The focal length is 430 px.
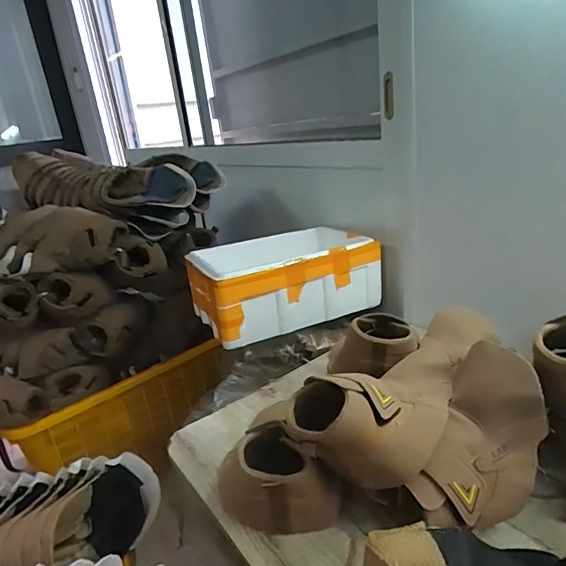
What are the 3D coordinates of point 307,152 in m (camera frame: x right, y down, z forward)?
(0.077, -0.403, 1.329)

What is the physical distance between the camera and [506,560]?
45.6 cm

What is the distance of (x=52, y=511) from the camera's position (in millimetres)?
611

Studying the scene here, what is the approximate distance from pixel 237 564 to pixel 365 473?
812mm

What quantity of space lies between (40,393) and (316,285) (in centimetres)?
75.3

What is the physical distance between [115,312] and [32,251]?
9.94 inches

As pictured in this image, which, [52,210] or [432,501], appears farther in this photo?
[52,210]

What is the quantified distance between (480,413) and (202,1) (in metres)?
1.822

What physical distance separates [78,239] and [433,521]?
3.167ft

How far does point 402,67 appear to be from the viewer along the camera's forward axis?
88.5 centimetres

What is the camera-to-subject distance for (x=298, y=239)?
3.858 ft

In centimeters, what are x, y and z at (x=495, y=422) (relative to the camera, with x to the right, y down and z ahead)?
(24.9, 16.3, 50.4)

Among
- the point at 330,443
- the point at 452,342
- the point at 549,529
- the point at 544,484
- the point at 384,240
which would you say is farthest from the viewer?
the point at 384,240

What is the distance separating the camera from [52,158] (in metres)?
1.299

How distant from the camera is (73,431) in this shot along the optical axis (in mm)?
1172

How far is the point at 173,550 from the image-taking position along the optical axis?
1143mm

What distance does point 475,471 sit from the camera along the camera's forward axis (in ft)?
1.606

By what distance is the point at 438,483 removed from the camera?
48.0 cm

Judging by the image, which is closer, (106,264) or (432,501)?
(432,501)

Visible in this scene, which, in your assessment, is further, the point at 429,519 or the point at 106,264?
the point at 106,264

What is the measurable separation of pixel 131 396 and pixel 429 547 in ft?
3.239

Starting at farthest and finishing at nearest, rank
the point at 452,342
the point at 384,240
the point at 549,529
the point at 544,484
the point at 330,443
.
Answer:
1. the point at 384,240
2. the point at 452,342
3. the point at 544,484
4. the point at 549,529
5. the point at 330,443

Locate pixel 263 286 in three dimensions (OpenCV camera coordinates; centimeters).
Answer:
(-4.2, 0.8, 90.2)
